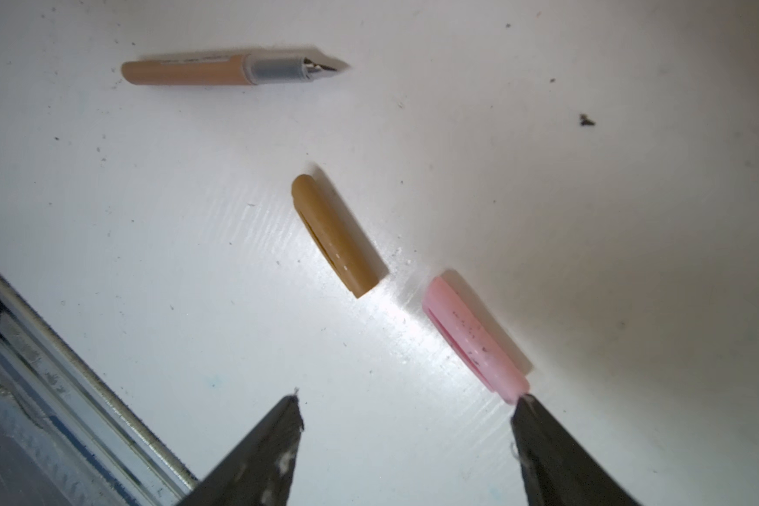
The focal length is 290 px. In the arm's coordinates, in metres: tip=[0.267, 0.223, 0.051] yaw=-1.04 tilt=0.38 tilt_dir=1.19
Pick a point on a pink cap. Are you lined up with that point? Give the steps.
Pink cap: pixel (446, 310)
Where the gripper would land: (427, 345)
Gap right in the picture ≈ 0.008 m
Gap up in the picture ≈ 0.018 m
Picture right, in the arm's axes = (cos(yaw), sin(yaw)) = (cos(-1.04), sin(-1.04)) = (0.506, -0.862)
Picture up, in the arm's axes = (-sin(yaw), cos(yaw)) = (0.862, 0.506)
Move = gap right * picture right + gap up * picture up = 0.008 * (0.506, -0.862) + 0.018 * (0.862, 0.506) = (0.020, 0.002) m
Target = tip + move = (0.267, 0.223) + (0.020, 0.002) = (0.287, 0.225) m
Length of the move = sqrt(0.020^2 + 0.002^2) = 0.02010 m
Lined up (within 0.02 m)? 0.02010 >= 0.02, so no
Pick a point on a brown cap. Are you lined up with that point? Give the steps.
Brown cap: pixel (328, 231)
Where the gripper would land: (427, 345)
Gap right in the picture ≈ -0.045 m
Gap up in the picture ≈ 0.051 m
Picture right, in the arm's axes = (cos(yaw), sin(yaw)) = (cos(-1.04), sin(-1.04)) = (0.506, -0.862)
Picture up, in the arm's axes = (-sin(yaw), cos(yaw)) = (0.862, 0.506)
Move = gap right * picture right + gap up * picture up = -0.045 * (0.506, -0.862) + 0.051 * (0.862, 0.506) = (0.021, 0.065) m
Target = tip + move = (0.267, 0.223) + (0.021, 0.065) = (0.288, 0.288) m
Length of the move = sqrt(0.021^2 + 0.065^2) = 0.068 m
Lined up (within 0.02 m)? 0.068 >= 0.02, so no
